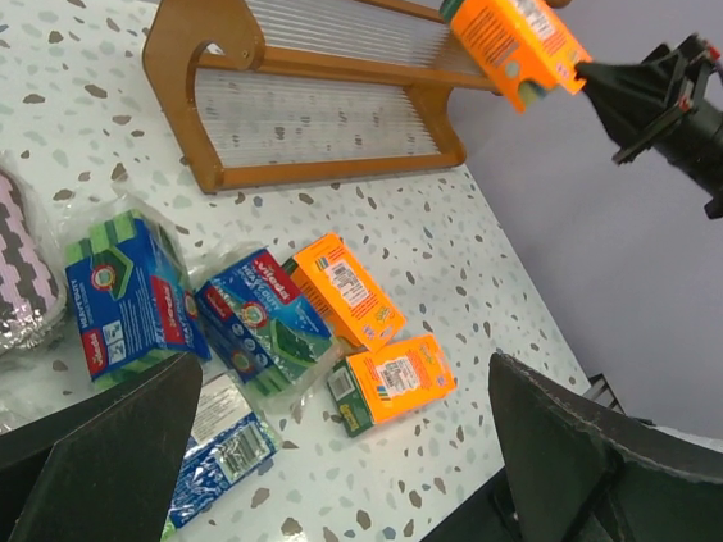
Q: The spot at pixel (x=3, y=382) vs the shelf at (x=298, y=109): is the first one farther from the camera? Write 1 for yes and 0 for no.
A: 0
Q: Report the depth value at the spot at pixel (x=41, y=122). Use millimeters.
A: 466 mm
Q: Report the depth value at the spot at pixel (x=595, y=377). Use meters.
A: 0.844 m
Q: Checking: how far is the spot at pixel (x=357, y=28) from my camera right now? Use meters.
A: 0.610 m
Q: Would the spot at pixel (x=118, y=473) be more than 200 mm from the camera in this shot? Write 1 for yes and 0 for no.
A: 0
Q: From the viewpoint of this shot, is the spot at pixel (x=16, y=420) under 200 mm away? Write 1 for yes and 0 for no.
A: 0
